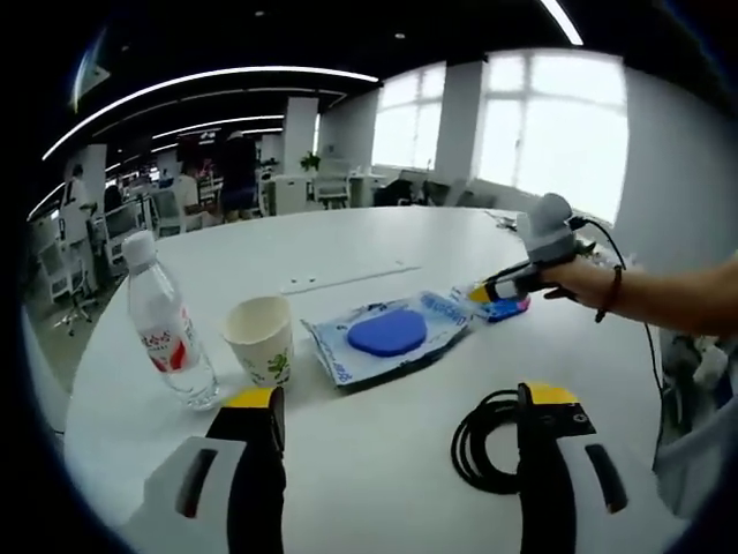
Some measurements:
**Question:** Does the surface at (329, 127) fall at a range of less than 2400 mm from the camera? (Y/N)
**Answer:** N

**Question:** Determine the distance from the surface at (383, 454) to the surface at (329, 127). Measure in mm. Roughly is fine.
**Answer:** 6862 mm

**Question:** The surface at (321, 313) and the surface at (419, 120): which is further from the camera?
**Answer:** the surface at (419, 120)

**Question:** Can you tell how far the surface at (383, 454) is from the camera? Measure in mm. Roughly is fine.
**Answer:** 174 mm

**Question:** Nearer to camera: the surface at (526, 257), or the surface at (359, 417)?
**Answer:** the surface at (359, 417)

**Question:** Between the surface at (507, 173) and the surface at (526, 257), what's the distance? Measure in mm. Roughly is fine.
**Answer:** 2110 mm

